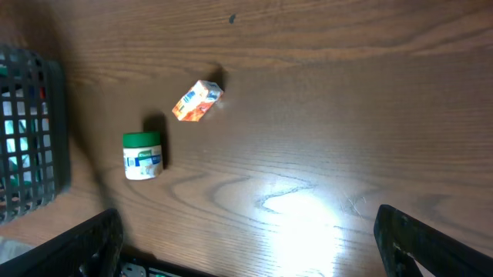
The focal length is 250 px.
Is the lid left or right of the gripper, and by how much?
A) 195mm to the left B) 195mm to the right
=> A
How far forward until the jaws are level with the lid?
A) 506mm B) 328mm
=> B
